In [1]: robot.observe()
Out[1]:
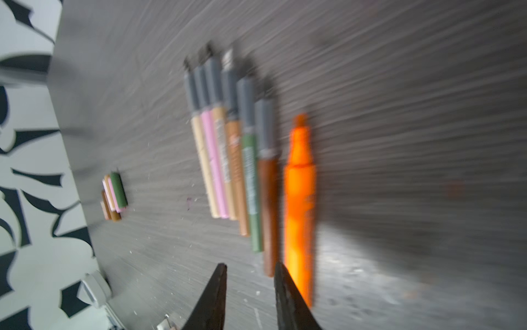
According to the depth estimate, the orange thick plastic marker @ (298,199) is 10 centimeters from the camera.
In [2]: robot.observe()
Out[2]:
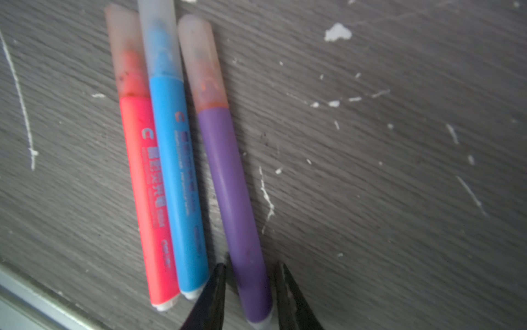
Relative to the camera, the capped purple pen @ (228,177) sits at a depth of 8 centimeters.
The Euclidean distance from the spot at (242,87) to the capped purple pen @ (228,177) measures 4 centimeters.
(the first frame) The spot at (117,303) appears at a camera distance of 54 centimeters.
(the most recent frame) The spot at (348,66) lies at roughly 8 centimeters from the camera.
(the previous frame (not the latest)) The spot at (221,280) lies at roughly 8 centimeters from the camera.
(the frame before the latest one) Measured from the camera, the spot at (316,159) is 10 centimeters away.
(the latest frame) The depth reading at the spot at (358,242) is 9 centimeters.
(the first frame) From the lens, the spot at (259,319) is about 16 centimeters away.
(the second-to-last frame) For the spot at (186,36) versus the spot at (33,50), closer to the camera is the spot at (186,36).
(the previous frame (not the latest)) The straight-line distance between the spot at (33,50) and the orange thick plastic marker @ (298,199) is 78 centimeters.
